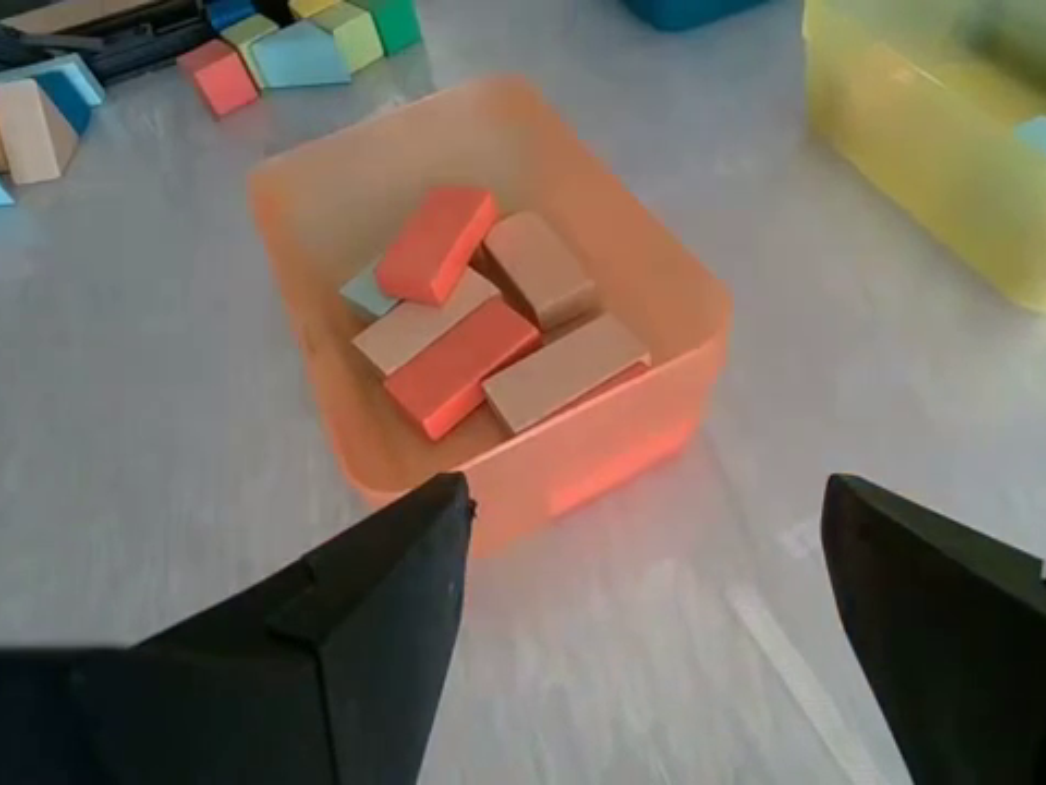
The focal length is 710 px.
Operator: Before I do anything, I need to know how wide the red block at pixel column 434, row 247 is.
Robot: 1.3 in.
